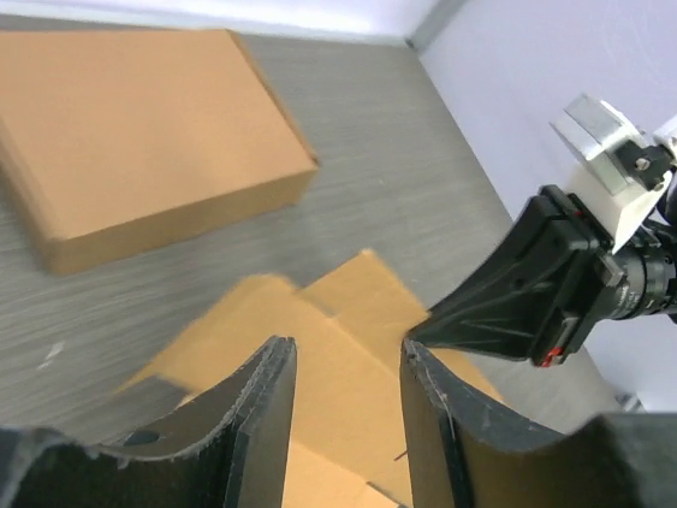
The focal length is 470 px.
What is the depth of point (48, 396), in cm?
33.9
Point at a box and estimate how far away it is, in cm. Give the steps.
Pixel: (135, 141)
Edges: (110, 31), (175, 241)
Apparent size = √((175 − 110)² + (241 − 31)²) = 220 px
Physical size ≈ 19.2 cm
Distance from the camera = focal length × physical size ÷ apparent size = 470 × 19.2 ÷ 220 = 41.0 cm
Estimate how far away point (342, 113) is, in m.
0.644
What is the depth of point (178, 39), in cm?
45.4
